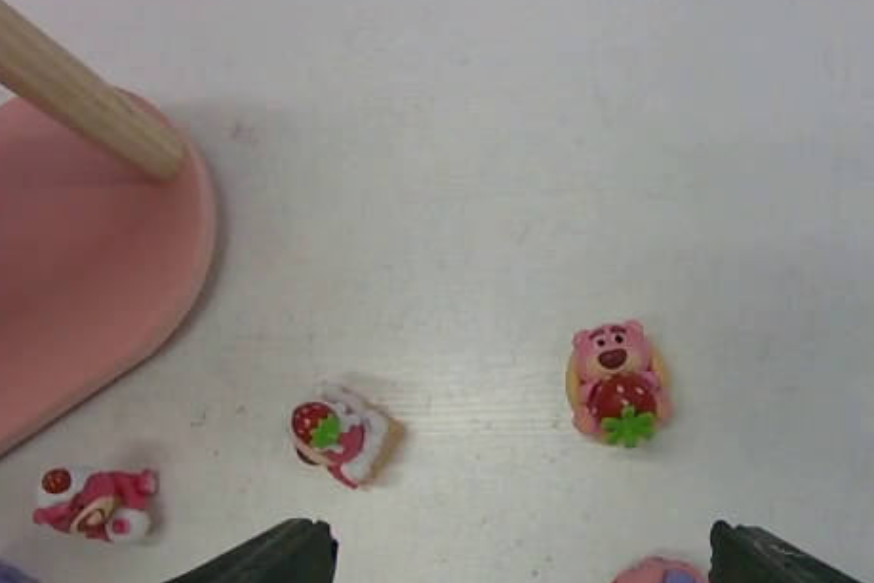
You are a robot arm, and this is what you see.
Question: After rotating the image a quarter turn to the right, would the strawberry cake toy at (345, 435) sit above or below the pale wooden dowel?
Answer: below

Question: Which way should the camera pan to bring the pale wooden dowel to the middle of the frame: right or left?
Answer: left

